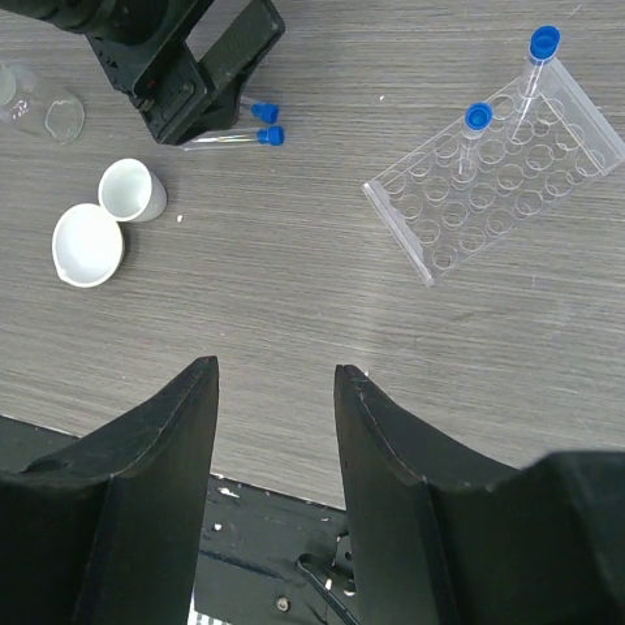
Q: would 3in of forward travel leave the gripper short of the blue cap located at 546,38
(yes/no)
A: Yes.
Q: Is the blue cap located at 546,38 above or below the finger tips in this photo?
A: Above.
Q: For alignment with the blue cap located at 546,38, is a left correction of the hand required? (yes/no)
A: No.
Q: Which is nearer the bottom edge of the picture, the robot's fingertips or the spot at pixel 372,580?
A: The spot at pixel 372,580.
